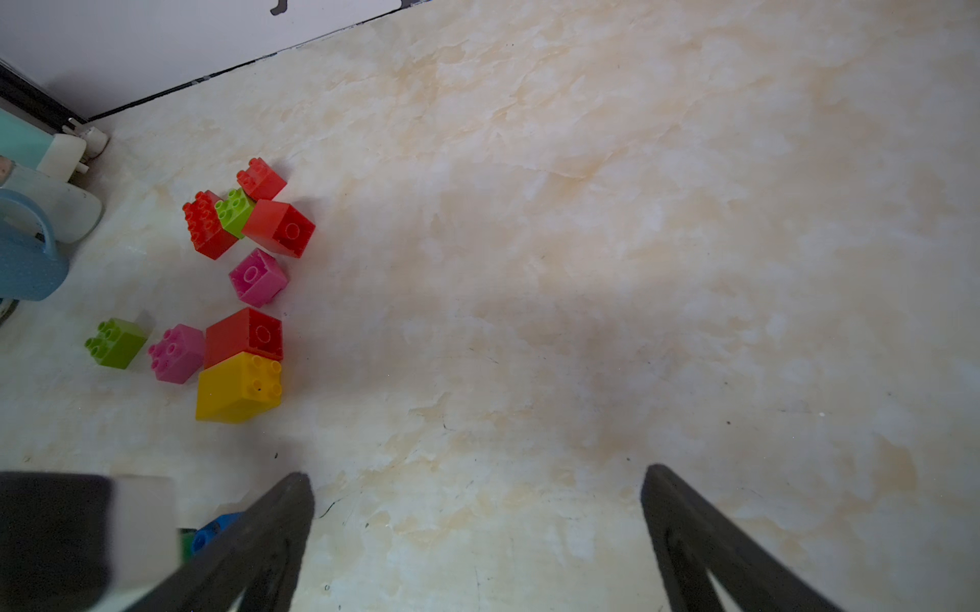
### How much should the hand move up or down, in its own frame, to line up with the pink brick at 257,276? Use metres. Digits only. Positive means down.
0.025

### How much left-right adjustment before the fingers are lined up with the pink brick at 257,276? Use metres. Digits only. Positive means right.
-0.180

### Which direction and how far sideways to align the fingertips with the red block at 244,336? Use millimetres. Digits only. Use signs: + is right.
-168

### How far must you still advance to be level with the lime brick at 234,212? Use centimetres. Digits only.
25.6

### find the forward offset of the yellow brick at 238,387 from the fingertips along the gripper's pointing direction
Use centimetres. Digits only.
11.5

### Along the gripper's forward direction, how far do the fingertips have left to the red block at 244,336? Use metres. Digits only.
0.142

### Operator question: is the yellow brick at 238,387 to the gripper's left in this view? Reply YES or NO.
YES

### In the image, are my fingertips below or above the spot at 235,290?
below

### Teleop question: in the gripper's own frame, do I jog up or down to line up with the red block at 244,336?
down

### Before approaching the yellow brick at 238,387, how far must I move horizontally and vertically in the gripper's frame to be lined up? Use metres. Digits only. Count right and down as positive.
(-0.161, 0.066)

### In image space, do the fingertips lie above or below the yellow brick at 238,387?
below

